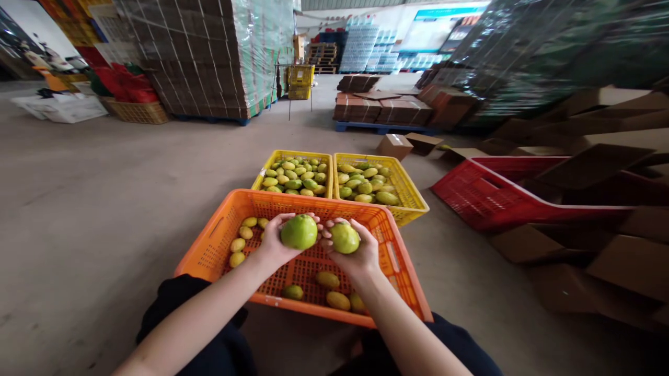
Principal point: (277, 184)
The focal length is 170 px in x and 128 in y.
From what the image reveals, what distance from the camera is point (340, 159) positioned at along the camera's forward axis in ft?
3.419

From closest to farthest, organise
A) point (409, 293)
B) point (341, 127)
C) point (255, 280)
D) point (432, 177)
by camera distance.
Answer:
point (255, 280), point (409, 293), point (432, 177), point (341, 127)

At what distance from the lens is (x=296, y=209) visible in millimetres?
715

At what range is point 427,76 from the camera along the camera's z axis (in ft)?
9.544

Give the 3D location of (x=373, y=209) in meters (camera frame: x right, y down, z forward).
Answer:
(0.359, 0.124, 0.617)

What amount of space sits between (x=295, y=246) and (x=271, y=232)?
48 millimetres

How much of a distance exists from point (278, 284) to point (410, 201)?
74.6 cm

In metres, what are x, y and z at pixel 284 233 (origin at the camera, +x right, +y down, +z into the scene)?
(0.012, 0.110, 0.278)

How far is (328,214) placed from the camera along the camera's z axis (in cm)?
70.9

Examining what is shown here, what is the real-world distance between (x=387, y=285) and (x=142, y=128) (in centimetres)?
281.1

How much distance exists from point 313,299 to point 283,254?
1.779ft

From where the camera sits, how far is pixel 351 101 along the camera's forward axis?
5.577 ft

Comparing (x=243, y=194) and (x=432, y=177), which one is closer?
(x=243, y=194)

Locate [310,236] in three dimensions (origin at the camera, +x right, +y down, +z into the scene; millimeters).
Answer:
(53, 112, 267)

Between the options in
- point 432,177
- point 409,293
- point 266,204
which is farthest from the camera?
point 432,177

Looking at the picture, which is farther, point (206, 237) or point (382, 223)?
point (382, 223)

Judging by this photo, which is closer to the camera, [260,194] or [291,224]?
[291,224]

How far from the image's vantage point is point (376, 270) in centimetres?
25.0

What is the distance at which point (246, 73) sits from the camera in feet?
4.992

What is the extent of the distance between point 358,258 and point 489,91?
2.581 meters

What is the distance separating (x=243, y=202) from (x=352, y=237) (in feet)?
1.891

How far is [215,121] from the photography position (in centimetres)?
203.7

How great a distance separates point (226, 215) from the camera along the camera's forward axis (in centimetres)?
63.8
